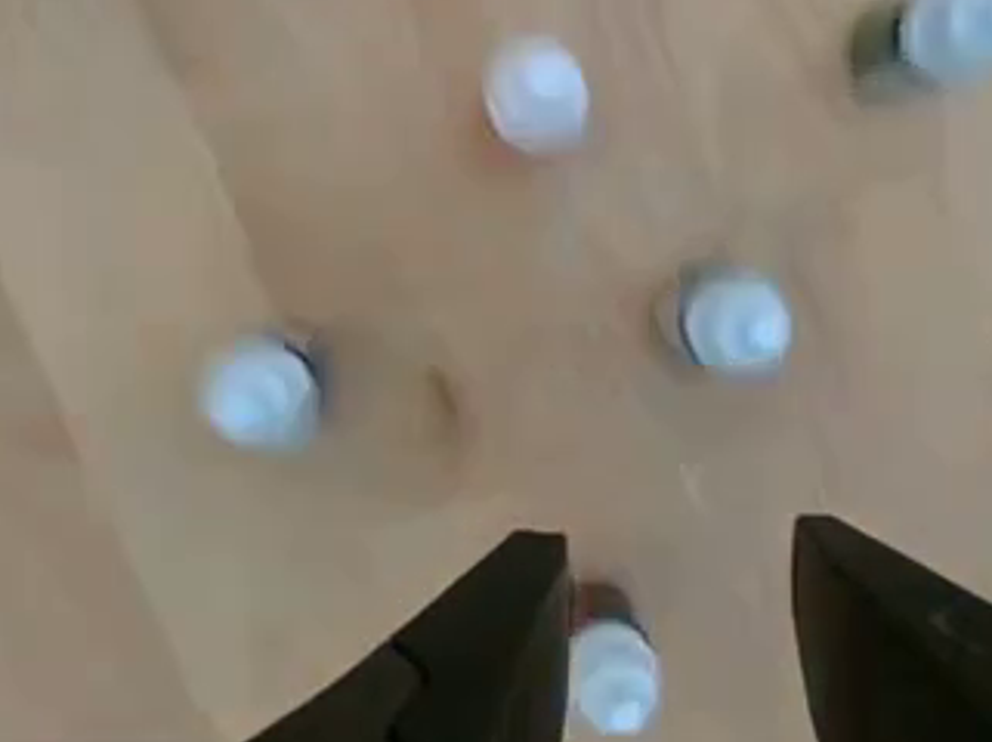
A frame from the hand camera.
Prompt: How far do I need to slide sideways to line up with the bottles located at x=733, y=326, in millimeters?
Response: 16 to the right

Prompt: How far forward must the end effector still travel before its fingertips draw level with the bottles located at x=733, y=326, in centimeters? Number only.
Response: 7.5

